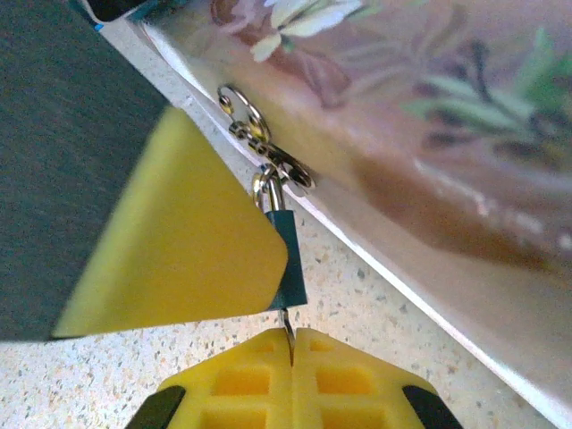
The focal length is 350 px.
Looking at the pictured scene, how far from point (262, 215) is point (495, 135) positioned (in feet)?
0.133

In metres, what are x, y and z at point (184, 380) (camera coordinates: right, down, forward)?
(-0.020, 0.031, 0.066)

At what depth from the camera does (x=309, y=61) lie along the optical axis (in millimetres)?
76

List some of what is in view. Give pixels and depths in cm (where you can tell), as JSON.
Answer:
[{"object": "padlock", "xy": [290, 261]}, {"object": "speckled table", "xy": [357, 295], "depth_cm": 13.4}, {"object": "key", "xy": [287, 323]}, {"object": "shiny hasp", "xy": [268, 154]}, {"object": "pink illustrated tin box", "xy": [447, 116], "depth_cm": 5.8}]

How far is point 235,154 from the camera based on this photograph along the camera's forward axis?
0.211 m

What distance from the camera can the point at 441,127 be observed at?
0.186 feet

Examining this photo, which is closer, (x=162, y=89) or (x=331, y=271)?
(x=331, y=271)

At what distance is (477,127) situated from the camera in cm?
5.4

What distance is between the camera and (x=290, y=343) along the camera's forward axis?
81mm

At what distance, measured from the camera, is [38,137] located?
4.1 cm

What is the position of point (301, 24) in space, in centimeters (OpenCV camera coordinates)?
(0.3, -4.6, 8.3)

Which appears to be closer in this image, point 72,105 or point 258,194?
point 72,105

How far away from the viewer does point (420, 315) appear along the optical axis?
0.121 metres

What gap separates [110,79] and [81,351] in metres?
0.185

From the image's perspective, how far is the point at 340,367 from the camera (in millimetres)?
72

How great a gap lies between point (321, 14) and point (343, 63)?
0.020 metres

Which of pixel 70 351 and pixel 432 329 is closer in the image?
pixel 432 329

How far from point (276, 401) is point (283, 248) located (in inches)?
1.12
